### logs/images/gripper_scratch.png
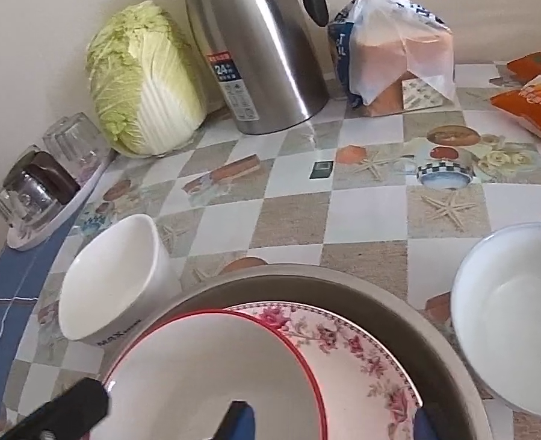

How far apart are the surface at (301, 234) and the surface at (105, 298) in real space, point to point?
19.7 cm

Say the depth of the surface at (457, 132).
33.7 cm

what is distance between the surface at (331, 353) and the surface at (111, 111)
40.6 cm

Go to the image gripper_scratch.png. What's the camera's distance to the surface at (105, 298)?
33.1 cm

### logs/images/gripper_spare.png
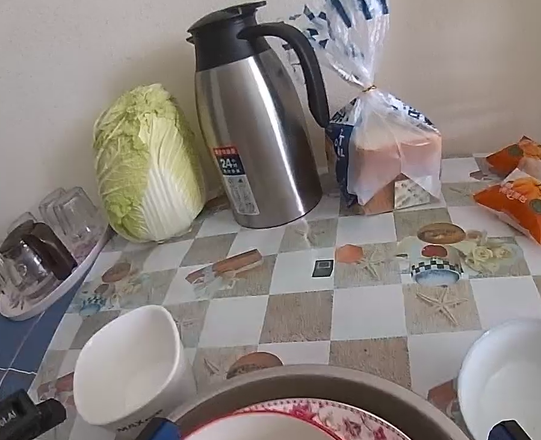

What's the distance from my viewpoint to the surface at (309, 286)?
36.8 cm

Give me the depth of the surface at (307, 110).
48.0 cm

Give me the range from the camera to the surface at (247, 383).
22.3 cm

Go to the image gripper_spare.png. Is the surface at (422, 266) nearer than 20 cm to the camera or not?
nope

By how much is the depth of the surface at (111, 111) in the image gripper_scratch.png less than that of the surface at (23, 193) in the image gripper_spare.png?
28.3 cm

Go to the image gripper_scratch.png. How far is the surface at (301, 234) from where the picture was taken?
31.2 cm

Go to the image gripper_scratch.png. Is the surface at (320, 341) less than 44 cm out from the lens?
yep

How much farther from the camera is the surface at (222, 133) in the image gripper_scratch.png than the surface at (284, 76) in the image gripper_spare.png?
8.0 cm

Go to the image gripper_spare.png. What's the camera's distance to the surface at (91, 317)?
44.4 cm

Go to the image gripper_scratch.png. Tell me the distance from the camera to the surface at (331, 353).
18.4 cm

